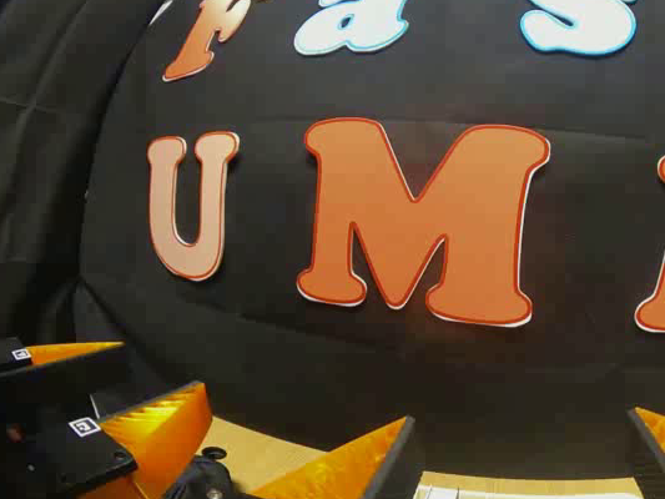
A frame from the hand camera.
Question: How far would I have to move to get from the spot at 300,166 to the spot at 313,91 in a straight line? [inches] Digits only.
Answer: 5.5

Question: How far does the spot at 508,354 lie from the point of view of this shot? [inches] Digits only.
Answer: 20.3

Question: distance from camera to the spot at 318,65? [inches] Digits only.
Answer: 24.1

Question: Going by depth from the camera, is the spot at 252,223 the nearer one relative to the spot at 356,459? (Y/N)
Answer: N

Question: depth from camera for the spot at 300,166
[inches] Digits only.
Answer: 23.9

Question: i need the depth for the spot at 313,91
[inches] Digits only.
Answer: 24.0

